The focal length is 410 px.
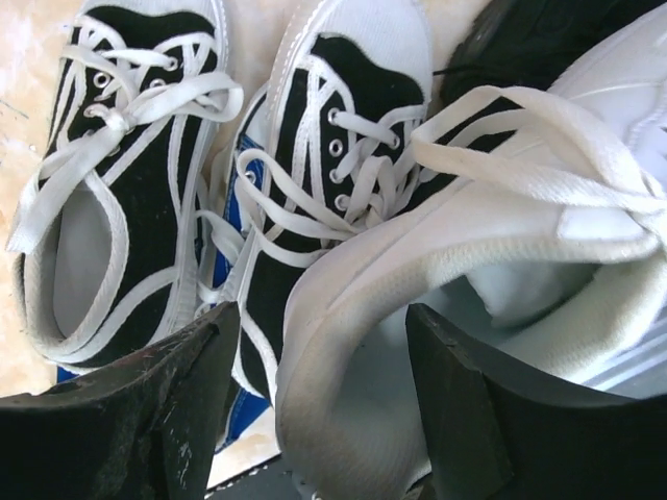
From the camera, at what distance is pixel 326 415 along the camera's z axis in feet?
0.350

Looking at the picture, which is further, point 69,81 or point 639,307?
point 69,81

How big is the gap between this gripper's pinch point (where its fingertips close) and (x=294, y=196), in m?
0.066

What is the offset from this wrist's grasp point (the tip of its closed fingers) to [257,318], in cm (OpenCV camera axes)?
(-3.5, 1.3, 5.8)

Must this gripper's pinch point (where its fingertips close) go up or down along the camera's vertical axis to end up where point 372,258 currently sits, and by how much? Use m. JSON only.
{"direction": "up", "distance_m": 0.019}

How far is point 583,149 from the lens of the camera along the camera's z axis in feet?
0.340

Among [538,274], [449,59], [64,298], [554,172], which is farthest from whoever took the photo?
[449,59]

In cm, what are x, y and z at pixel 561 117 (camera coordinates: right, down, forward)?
(6.2, -3.7, 11.0)

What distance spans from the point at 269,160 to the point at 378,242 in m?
0.094

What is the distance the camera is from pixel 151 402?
0.072m

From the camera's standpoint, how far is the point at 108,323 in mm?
173

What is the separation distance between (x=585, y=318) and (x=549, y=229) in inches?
1.45

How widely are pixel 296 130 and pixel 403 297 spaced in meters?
0.125

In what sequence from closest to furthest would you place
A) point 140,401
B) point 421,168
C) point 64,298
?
point 140,401 < point 64,298 < point 421,168

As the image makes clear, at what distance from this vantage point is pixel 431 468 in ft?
0.378

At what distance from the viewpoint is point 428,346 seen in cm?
11.8

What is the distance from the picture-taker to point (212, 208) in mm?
267

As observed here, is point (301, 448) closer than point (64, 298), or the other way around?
point (301, 448)

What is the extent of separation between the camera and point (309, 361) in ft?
0.338

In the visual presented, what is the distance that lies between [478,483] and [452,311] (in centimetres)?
6.6

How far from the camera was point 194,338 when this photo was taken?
0.336 feet

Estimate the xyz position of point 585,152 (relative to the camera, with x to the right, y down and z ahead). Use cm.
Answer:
(6.4, -2.6, 10.3)

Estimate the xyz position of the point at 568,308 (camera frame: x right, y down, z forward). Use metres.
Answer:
(0.072, 0.017, 0.125)

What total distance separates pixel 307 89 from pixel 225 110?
0.179 ft

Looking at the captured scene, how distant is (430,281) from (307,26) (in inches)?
6.26

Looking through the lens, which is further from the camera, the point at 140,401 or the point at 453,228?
the point at 453,228

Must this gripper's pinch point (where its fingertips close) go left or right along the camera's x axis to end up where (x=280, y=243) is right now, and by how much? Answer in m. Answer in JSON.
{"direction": "left", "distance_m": 0.022}
